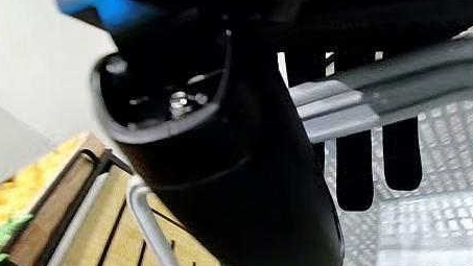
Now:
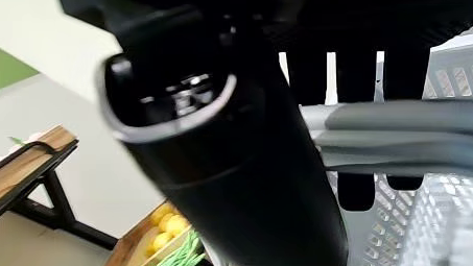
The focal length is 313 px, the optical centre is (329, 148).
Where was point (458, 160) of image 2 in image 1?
moved
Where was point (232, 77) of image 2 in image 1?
moved
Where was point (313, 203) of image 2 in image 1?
on the gripper
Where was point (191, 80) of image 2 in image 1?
moved
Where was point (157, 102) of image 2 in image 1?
on the gripper
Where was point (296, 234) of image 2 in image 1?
on the gripper
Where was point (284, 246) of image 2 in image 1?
on the gripper
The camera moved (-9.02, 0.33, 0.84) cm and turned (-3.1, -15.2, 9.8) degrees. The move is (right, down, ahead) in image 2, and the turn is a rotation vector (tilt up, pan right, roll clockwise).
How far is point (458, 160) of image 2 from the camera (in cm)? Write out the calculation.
In image 1: it moved, so can't triangulate
Estimated depth ≈ 9.8 cm
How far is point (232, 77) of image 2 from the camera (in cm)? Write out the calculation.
In image 1: it moved, so can't triangulate
Estimated depth ≈ 5.5 cm
